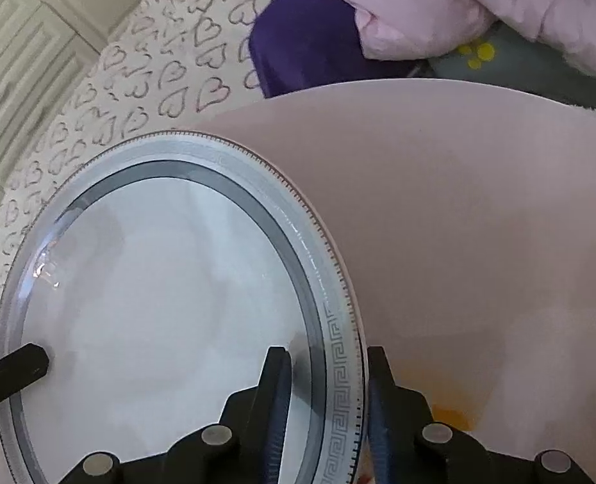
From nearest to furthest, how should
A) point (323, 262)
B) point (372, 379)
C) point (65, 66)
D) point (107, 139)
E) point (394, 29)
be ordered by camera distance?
point (372, 379) < point (323, 262) < point (394, 29) < point (107, 139) < point (65, 66)

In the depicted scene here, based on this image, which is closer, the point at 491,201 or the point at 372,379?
the point at 372,379

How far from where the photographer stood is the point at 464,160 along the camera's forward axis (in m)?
0.153

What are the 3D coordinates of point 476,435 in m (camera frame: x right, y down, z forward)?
(0.064, 0.070, 0.120)

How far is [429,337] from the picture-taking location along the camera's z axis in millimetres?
137

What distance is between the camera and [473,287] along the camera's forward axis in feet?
0.450

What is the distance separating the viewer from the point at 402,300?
0.145 metres

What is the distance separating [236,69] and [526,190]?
0.737 meters

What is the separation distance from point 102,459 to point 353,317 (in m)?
0.077

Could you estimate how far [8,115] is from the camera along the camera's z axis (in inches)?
43.53

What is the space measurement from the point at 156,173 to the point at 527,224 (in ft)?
0.493

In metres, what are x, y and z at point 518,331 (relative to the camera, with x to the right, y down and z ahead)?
(0.081, 0.033, 0.126)

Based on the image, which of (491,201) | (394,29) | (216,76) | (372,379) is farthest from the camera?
(216,76)

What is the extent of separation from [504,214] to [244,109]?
0.457ft

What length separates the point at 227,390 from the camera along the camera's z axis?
0.471ft

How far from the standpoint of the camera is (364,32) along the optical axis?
38.0 cm

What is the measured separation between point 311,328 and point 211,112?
70.3 cm

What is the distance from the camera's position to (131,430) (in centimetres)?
15.0

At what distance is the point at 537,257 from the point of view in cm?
13.1

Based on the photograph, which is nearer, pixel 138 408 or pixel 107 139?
pixel 138 408

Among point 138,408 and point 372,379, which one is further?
point 138,408

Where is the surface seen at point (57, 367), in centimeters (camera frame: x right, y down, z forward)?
(-12.3, 6.2, 16.5)

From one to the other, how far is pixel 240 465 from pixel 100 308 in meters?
0.129
